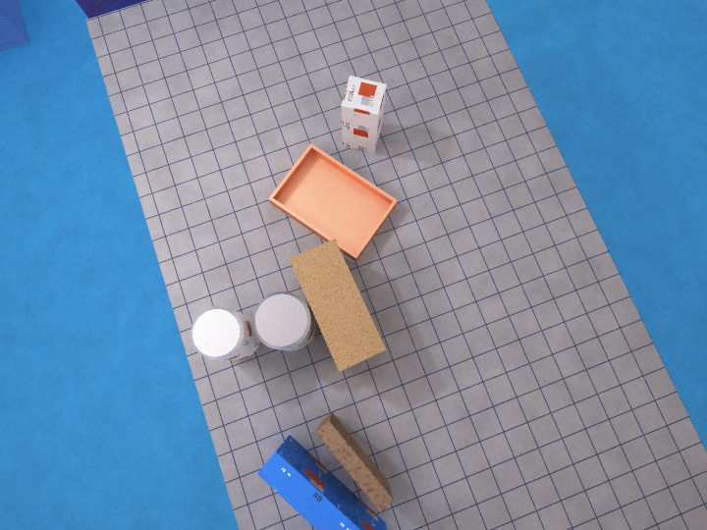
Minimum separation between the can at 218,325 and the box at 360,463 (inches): 5.5
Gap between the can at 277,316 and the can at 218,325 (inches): 0.4
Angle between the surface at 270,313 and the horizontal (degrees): 0
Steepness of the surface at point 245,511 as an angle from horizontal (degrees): 0
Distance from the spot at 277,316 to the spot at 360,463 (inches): 8.2
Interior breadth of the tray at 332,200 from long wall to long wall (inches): 3.9
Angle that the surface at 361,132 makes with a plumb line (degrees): 0
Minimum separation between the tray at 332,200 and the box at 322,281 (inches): 0.3
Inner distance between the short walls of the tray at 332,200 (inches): 6.0
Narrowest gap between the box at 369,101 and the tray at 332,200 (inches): 1.3
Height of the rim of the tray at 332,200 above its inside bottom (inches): 0.8
